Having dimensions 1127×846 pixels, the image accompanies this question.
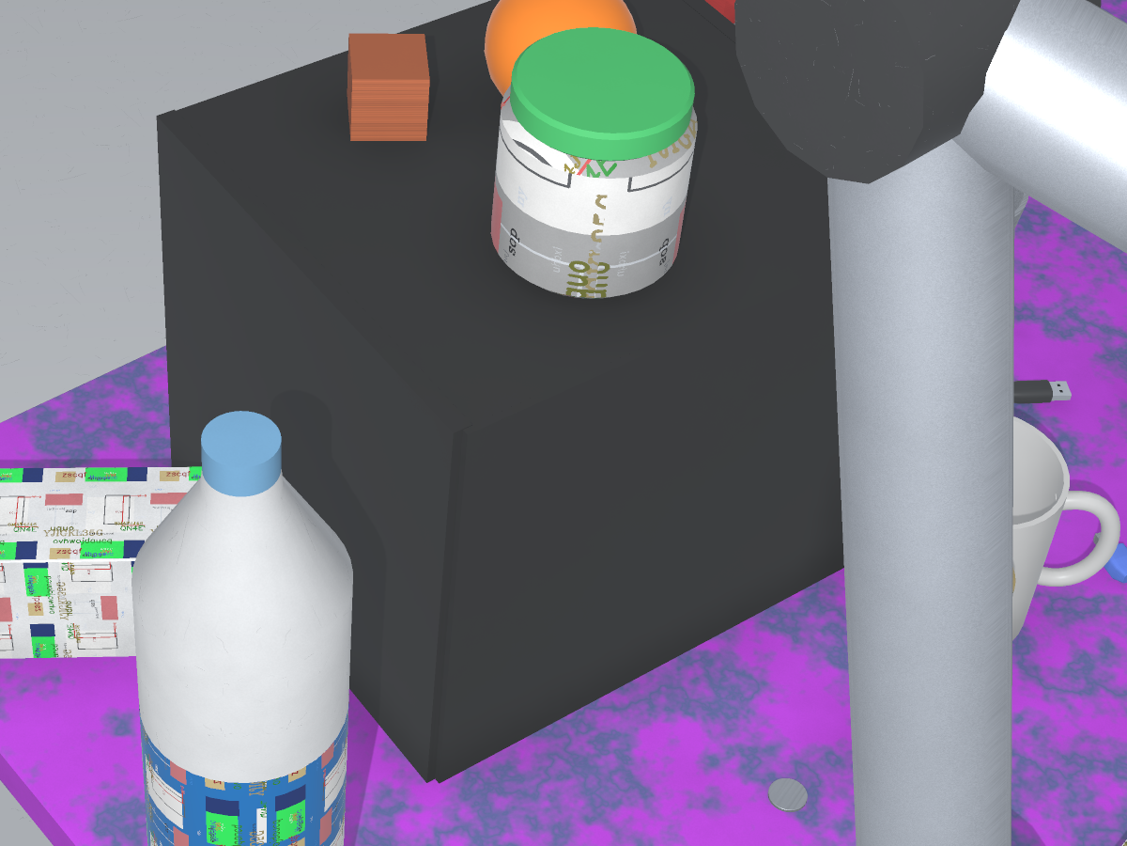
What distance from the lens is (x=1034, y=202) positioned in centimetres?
154.1

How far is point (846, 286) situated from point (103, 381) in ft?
2.350

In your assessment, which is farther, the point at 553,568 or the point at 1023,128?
the point at 553,568

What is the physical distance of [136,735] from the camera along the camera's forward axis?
3.863 feet

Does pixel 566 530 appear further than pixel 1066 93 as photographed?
Yes

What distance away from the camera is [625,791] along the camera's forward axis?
117.9cm

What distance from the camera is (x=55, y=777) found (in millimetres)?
1155

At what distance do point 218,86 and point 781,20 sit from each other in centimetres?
240.6

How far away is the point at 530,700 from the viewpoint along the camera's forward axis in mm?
1177

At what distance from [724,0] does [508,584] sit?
216.7 cm

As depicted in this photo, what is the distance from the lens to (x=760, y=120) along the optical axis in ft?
3.849

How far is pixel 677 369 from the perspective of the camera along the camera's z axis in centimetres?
107.0

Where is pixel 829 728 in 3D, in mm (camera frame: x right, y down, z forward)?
(137, 157, 1218)

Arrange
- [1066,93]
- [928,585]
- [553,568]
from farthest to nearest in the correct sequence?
1. [553,568]
2. [928,585]
3. [1066,93]

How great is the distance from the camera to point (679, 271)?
1.088 m

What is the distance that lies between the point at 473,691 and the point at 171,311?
25.5cm

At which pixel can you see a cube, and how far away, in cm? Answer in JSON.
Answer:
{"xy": [388, 86], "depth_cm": 111.4}

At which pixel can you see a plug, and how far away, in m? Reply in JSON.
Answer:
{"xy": [1040, 391], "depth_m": 1.399}

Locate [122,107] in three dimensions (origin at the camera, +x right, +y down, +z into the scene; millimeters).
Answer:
(-549, -393, 2961)
